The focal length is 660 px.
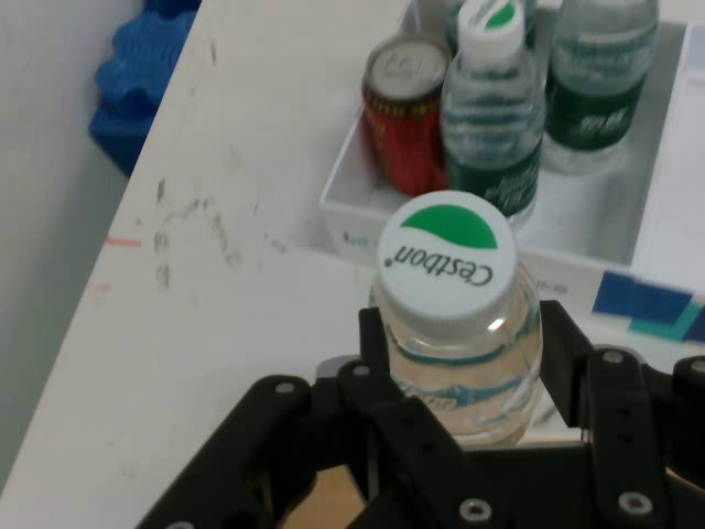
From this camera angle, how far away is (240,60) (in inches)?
23.42

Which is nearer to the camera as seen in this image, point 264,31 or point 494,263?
point 494,263

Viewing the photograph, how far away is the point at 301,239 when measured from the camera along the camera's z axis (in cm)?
50.0

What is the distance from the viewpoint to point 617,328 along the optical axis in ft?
1.392

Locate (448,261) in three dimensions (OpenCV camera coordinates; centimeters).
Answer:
(2.3, 0.0, 16.0)

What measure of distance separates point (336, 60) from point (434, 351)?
453 mm

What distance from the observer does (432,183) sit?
469 millimetres

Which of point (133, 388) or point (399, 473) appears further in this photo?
point (133, 388)

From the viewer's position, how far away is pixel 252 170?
1.764ft

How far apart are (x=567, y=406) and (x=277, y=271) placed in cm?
34.4

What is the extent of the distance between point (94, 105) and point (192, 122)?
198mm

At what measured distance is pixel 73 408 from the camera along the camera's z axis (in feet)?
1.541

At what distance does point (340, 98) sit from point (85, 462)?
336 millimetres

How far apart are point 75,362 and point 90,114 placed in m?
0.326

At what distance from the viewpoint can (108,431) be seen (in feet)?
1.500

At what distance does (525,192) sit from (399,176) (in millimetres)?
92

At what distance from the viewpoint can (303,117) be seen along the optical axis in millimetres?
553

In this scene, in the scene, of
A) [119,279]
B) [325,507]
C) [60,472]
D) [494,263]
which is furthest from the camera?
[119,279]

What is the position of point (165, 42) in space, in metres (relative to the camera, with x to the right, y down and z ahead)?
(-0.192, -0.228, 0.690)

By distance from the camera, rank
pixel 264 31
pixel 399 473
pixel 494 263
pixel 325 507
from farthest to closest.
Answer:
1. pixel 264 31
2. pixel 325 507
3. pixel 494 263
4. pixel 399 473

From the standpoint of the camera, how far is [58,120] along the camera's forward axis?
666 millimetres

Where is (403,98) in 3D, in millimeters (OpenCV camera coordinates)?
(30, -100, 402)

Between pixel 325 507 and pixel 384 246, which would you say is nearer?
pixel 384 246
